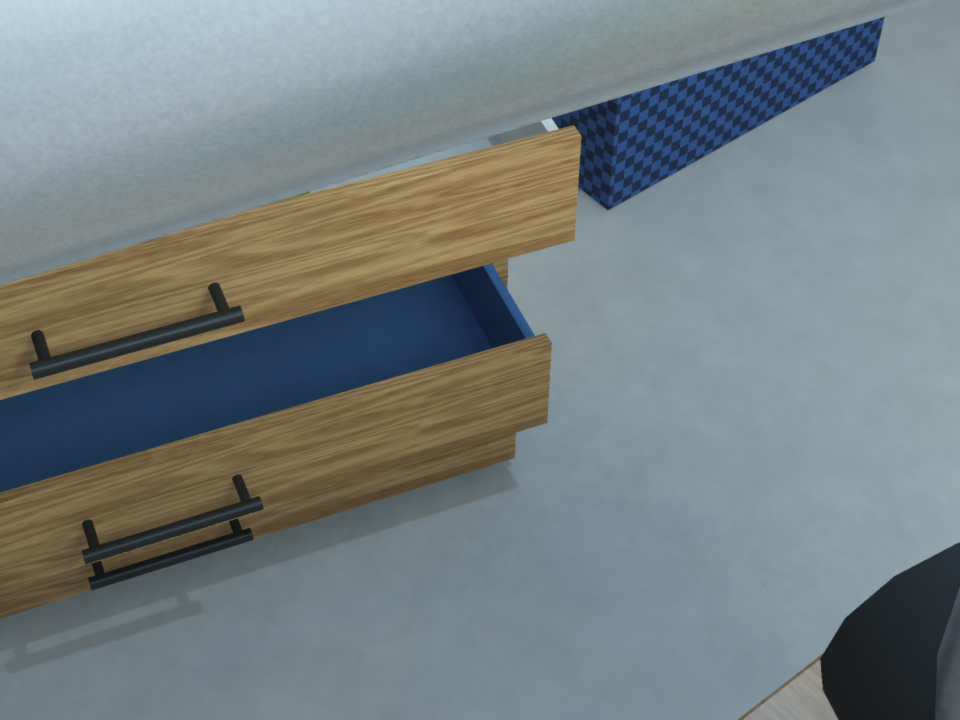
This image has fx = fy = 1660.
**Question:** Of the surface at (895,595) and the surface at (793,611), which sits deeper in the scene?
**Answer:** the surface at (793,611)

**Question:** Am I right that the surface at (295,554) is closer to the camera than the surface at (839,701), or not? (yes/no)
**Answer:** no

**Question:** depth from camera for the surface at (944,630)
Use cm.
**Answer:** around 50.0 cm

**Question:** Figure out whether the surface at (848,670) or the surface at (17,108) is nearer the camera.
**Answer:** the surface at (17,108)

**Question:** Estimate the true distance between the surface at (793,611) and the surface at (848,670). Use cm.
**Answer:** around 89.6 cm

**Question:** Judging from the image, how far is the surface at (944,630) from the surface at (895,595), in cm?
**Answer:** around 2.0 cm

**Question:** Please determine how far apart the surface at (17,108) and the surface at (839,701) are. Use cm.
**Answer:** around 40.2 cm

